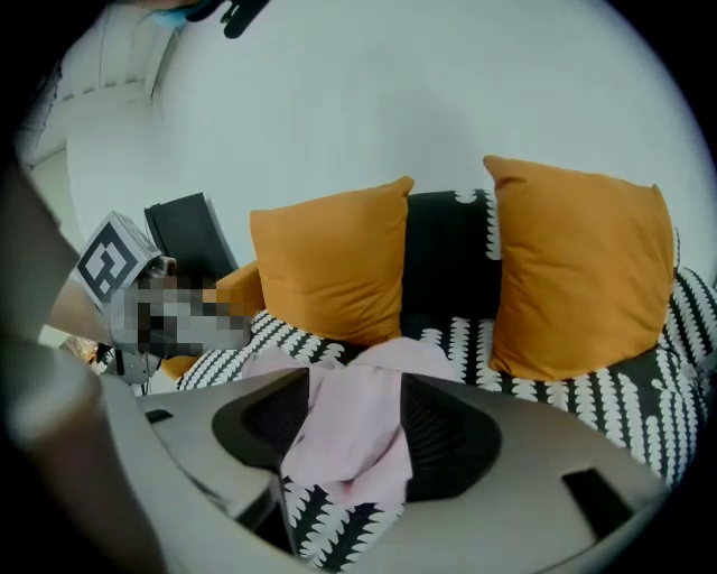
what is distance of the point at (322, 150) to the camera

44.1 cm

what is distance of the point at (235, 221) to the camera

79.9 cm

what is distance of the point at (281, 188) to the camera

57.7 cm

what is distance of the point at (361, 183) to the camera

46.7 cm

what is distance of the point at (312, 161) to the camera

47.5 cm

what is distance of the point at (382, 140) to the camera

37.4 cm

